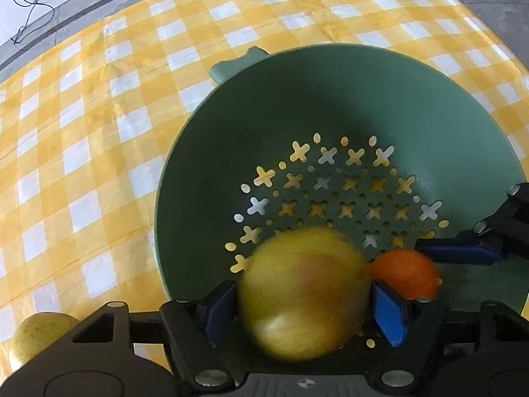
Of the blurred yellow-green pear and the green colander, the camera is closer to the blurred yellow-green pear.
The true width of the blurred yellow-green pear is 5.6 centimetres.
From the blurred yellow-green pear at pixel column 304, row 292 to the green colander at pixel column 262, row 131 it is 11.9 centimetres.
